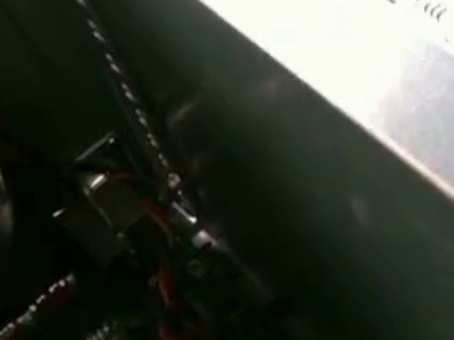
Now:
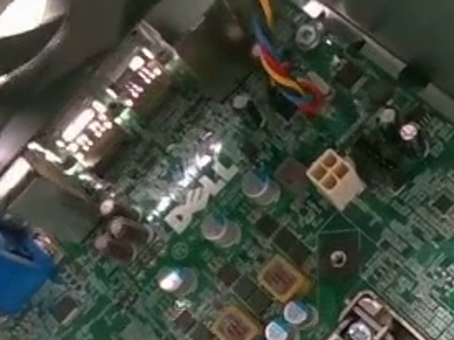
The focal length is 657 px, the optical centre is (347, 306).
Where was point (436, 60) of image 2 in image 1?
[298, 297]
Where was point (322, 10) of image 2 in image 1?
[209, 240]
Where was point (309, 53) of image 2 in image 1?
[196, 283]
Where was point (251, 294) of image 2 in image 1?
out of view
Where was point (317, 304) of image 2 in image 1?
out of view
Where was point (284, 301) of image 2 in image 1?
out of view
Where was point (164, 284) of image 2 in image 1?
out of view
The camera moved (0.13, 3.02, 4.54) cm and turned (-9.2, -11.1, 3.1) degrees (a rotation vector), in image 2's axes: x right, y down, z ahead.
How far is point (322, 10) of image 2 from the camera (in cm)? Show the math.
Match in image 1: (209, 240)
Lens distortion: small
With the camera's turn undone = (209, 240) rotated by (9.2, 11.1, -3.1) degrees = (330, 137)
Disparity in y = 137 - 10 = 127 px
Pixels from centre = 137 - 306 = -169 px
Depth = (focal length * move down - pixels from centre * move ahead) / disparity = (657 * 3.02 - (-169) * 4.54) / 127 = (1984.14 - (-767.26)) / 127 = 2751.4 / 127 = 21.7 cm
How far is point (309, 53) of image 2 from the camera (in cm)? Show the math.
Match in image 1: (196, 283)
Lens distortion: small
With the camera's turn undone = (196, 283) rotated by (9.2, 11.1, -3.1) degrees = (321, 182)
Disparity in y = 182 - 53 = 129 px
Pixels from centre = 182 - 306 = -124 px
Depth = (focal length * move down - pixels from centre * move ahead) / disparity = (657 * 3.02 - (-124) * 4.54) / 129 = (1984.14 - (-562.96)) / 129 = 2547.1 / 129 = 19.7 cm
